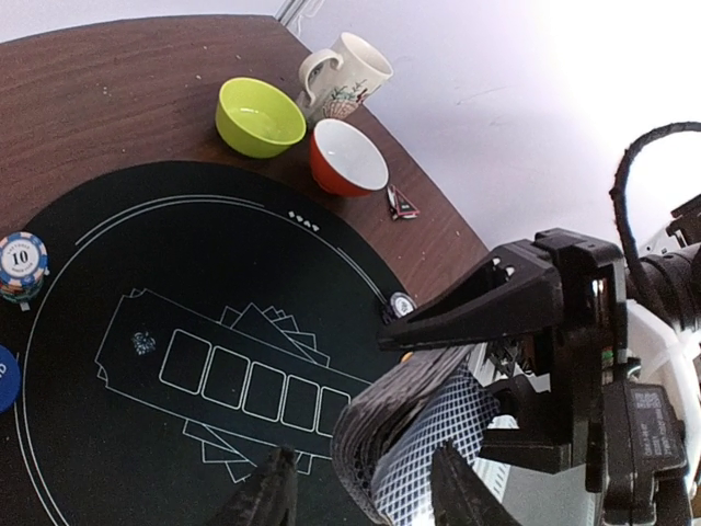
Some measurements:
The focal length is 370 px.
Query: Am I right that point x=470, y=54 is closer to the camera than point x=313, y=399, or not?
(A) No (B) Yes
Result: (A) No
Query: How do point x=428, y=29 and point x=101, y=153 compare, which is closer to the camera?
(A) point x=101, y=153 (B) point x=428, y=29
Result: (A) point x=101, y=153
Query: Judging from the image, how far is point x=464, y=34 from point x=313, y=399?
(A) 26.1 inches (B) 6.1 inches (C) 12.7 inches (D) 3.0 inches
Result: (A) 26.1 inches
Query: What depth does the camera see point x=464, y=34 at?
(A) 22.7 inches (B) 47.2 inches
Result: (A) 22.7 inches
